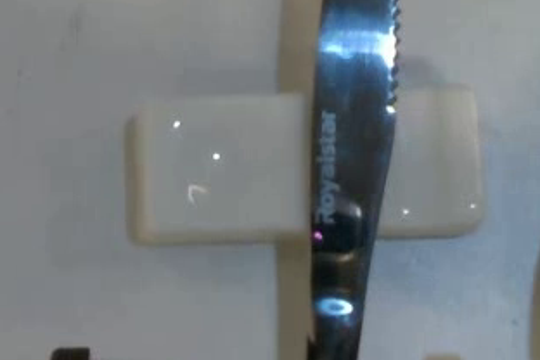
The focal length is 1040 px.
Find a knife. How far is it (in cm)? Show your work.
Position in the image: (352, 73)
Edge pixels: (312, 160), (390, 162)
Size in pixels = sqrt((390 - 312)^2 + (162 - 160)^2) = 78 px
True size: about 1.6 cm
Depth = focal length * true size / size in pixels = 1040 * 1.6 / 78 = 21.3 cm
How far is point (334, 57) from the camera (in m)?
0.222
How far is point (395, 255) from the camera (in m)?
0.237
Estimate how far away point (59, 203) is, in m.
0.244
